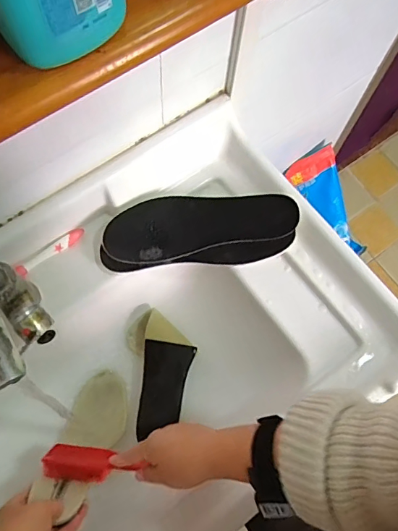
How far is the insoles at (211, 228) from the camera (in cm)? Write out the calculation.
Opposite edges: (102, 237), (298, 223)
Physical size: about 28.6 cm
Size in the image = sqrt((298 - 102)^2 + (237 - 223)^2) = 196 px
Focal length: about 440 px
Depth = focal length * physical size / size in the image = 440 * 28.6 / 196 = 64.2 cm
